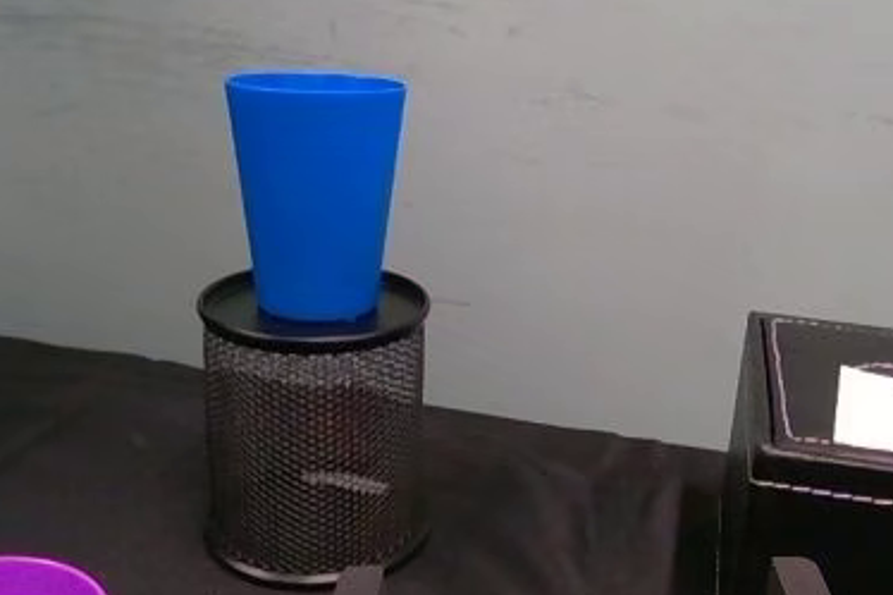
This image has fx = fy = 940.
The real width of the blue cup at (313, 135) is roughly 50 mm.
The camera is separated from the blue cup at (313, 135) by 301 mm.
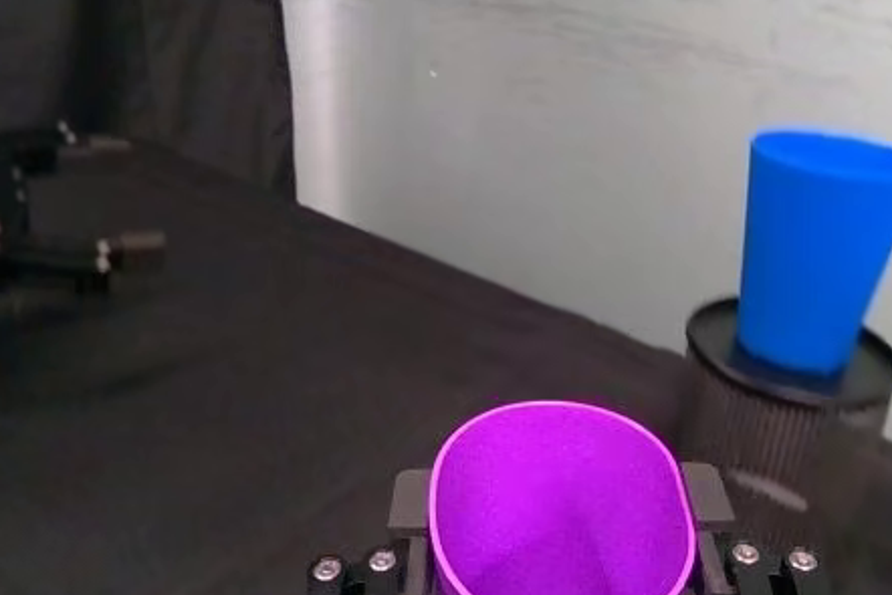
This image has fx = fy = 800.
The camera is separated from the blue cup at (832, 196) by 269 mm.
